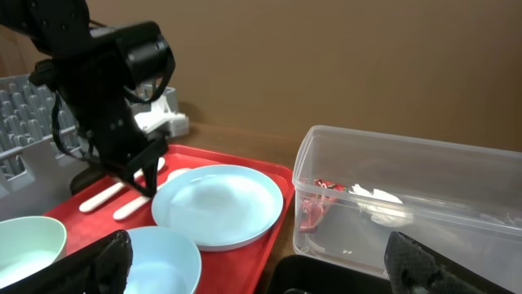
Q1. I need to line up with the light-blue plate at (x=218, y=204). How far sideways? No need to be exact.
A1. 6 centimeters left

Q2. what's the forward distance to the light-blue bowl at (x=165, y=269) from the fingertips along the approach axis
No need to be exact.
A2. 13 centimeters

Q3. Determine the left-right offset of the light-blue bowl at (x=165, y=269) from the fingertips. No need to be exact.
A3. 10 centimeters left

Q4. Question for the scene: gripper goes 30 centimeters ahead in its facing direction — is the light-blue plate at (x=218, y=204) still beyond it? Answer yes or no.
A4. no

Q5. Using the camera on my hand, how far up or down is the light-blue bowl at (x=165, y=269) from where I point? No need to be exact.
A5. 17 centimeters down

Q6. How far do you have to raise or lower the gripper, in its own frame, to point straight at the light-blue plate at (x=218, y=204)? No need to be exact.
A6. 17 centimeters down

